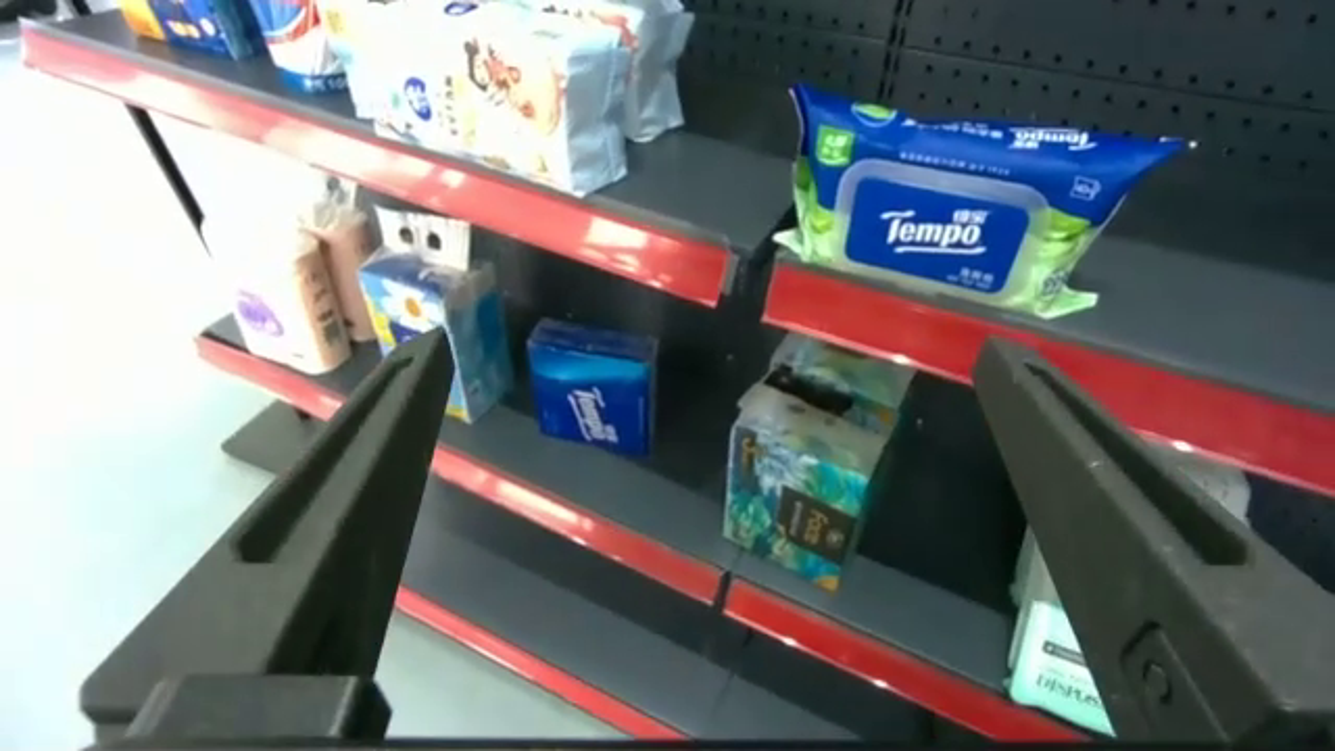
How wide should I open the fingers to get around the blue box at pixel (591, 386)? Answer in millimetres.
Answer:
159 millimetres
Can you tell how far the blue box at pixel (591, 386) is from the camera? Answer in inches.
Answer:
33.0 inches
